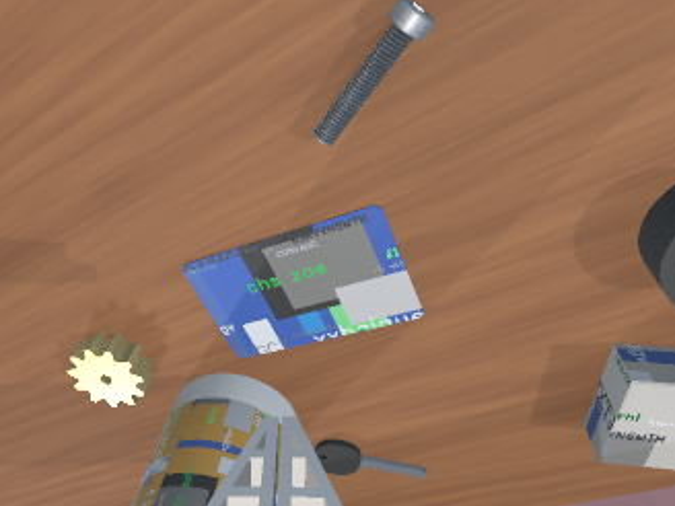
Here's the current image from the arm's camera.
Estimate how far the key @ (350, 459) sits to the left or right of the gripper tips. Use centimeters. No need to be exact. Looks like 3 cm right.
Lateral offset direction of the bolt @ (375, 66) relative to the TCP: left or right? For the bolt @ (375, 66), it's right.
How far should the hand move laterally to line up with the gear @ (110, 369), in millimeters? 81 mm left, approximately.
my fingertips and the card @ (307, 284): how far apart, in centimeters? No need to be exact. 8 cm in a straight line.
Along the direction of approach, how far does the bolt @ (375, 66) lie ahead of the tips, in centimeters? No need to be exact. Roughly 5 cm ahead of the tips.
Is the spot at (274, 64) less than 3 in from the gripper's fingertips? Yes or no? No
